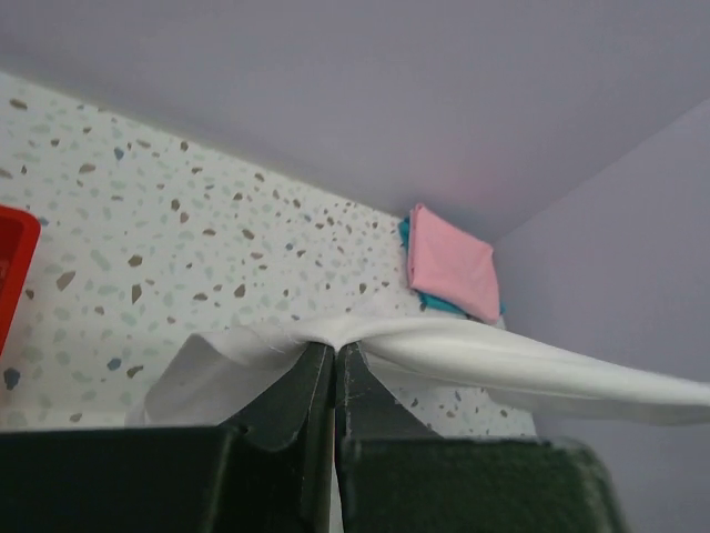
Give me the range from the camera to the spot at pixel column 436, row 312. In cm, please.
Approximately 85 centimetres.
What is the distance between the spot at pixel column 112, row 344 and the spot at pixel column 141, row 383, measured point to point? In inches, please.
Approximately 2 inches.
